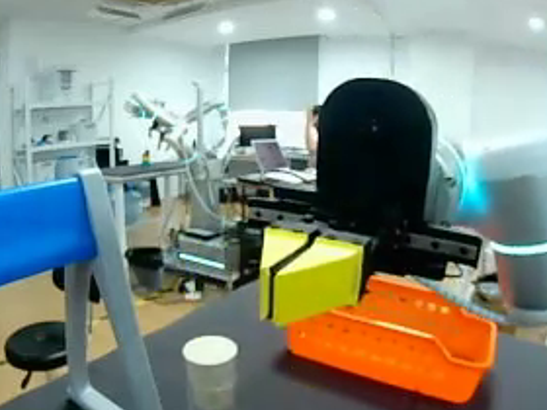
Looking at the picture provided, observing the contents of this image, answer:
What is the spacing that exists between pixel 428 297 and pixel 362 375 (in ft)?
0.529

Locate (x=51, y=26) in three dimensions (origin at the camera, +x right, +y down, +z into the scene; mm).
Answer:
(-2550, -2259, 4125)

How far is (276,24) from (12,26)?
10.644 feet

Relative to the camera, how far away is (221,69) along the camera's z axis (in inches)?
259.58

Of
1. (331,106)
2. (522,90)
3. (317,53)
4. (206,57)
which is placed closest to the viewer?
(331,106)

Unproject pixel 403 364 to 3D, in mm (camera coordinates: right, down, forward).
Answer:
(162, 189, 463)

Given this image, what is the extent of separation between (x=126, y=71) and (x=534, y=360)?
217.25 inches

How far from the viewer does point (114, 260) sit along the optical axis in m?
0.325

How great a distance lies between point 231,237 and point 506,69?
4.079 metres

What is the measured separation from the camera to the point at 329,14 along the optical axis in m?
4.541

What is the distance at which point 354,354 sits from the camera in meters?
0.499

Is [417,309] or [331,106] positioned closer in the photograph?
[331,106]

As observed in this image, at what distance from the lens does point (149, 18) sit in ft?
15.371

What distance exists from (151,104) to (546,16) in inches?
146.41

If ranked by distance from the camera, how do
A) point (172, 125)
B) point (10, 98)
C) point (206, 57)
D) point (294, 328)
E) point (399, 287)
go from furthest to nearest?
1. point (206, 57)
2. point (10, 98)
3. point (172, 125)
4. point (399, 287)
5. point (294, 328)

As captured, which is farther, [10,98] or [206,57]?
[206,57]

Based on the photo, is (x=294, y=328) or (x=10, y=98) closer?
(x=294, y=328)

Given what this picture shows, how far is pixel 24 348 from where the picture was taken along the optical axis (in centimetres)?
117.5

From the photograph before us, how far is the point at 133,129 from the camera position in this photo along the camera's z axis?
17.386ft

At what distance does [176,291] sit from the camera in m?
2.687

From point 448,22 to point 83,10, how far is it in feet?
13.510

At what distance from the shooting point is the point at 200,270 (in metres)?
2.818

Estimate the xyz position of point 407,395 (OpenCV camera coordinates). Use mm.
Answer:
(172, 232, 461)
